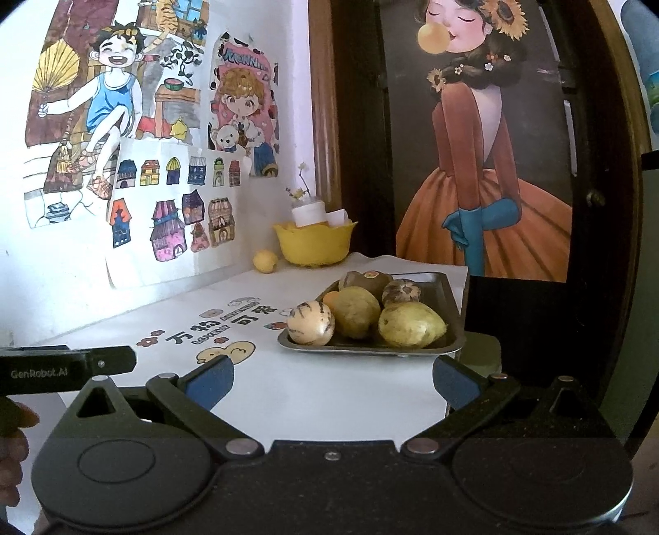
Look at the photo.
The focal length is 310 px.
How about the striped pale melon, does it exceed 3 cm across?
1. No
2. Yes
2

What's the depth to the lemon?
1. 137.6 cm
2. 69.5 cm
2

Along the viewing direction, how far away is the yellow bowl?
1. 69.8 cm
2. 122.8 cm
1

Length of the straight line joining the lemon located at (265, 261) and the metal tray located at (445, 288)?
1. 28.5 cm
2. 41.1 cm
2

How far off is the striped pale melon from whoever took this picture?
1. 3.1 cm
2. 6.8 cm
3. 14.7 cm
4. 32.0 cm
4

